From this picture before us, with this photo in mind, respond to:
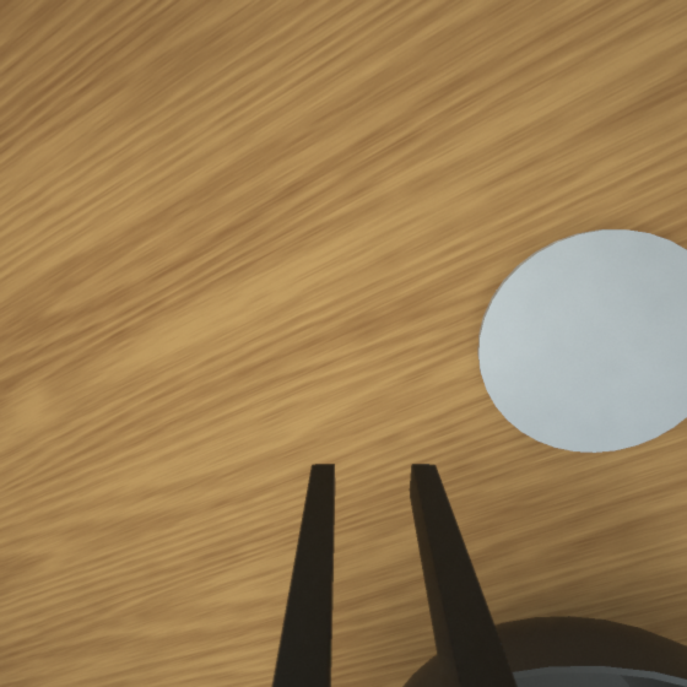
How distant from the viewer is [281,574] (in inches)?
9.69

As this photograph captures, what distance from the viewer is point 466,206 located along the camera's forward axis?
0.181 m

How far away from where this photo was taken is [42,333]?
8.92 inches

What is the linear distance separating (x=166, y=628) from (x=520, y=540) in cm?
20.8

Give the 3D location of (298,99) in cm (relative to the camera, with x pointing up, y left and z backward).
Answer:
(9.5, 1.7, -18.0)

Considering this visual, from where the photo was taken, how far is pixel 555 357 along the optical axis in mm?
188

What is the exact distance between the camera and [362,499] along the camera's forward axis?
0.226 metres

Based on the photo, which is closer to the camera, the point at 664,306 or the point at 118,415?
the point at 664,306

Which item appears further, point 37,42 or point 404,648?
point 404,648

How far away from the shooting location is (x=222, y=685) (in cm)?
27.6

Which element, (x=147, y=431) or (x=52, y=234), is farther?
(x=147, y=431)

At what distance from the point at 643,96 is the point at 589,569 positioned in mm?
201

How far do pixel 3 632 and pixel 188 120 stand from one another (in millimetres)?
330

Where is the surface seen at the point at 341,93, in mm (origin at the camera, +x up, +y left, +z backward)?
(95, 1, -177)

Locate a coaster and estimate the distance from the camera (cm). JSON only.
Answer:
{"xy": [590, 341], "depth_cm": 18.5}

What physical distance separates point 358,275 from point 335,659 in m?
0.214

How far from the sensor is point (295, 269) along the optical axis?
0.199 metres

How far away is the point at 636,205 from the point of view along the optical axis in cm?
17.2
